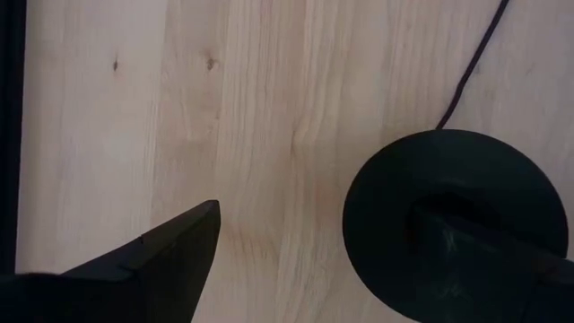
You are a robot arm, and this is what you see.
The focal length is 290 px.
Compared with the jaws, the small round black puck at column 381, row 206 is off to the right.
